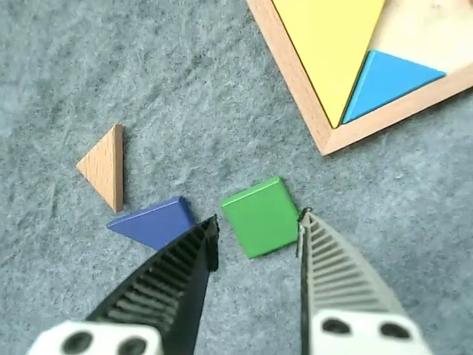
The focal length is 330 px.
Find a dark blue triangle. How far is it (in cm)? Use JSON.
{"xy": [151, 222], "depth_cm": 18.4}
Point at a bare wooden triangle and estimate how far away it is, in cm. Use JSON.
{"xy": [104, 166], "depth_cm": 17.8}
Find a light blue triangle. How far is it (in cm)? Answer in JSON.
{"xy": [388, 78], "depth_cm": 15.0}
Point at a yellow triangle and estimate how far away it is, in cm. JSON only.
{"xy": [332, 38], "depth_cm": 14.7}
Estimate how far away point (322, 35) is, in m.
0.15
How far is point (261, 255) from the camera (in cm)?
18.5
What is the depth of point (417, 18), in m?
0.15
